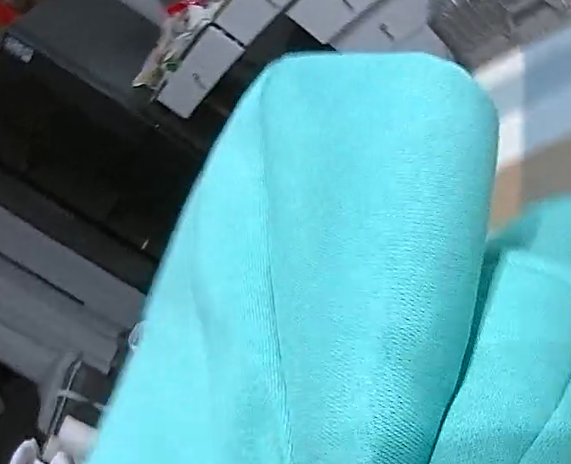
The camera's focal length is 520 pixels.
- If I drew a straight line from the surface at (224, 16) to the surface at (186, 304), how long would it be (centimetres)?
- Just about 135.7cm.
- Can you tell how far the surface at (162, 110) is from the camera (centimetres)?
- Roughly 173.8cm.
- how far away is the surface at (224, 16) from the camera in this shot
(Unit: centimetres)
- Roughly 136.1cm from the viewpoint.
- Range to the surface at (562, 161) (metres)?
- Depth: 0.263m.
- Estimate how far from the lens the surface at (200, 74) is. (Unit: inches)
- It's 59.2in away.
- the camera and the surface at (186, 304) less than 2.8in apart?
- Nope
